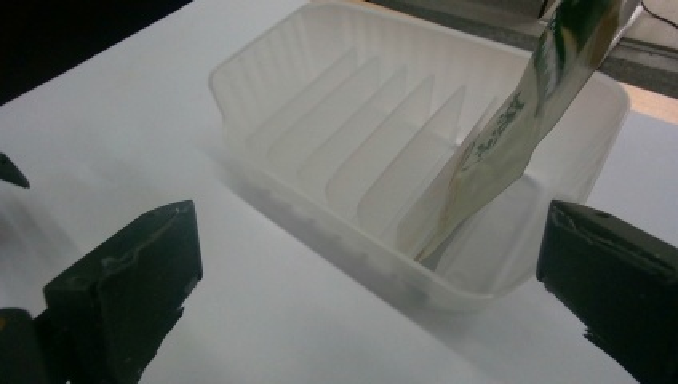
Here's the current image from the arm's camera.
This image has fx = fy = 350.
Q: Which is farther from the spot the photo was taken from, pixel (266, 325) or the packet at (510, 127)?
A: Pixel (266, 325) is the farther one.
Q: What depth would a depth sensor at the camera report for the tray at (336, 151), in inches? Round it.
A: Roughly 10 inches.
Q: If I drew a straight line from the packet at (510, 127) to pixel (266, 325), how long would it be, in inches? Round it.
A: It comes to 7 inches.
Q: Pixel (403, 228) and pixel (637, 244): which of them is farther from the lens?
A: Pixel (403, 228) sits farther back.
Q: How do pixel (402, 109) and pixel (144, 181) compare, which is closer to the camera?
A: Should be pixel (402, 109).
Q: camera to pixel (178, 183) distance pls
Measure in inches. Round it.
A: Somewhere near 12 inches.
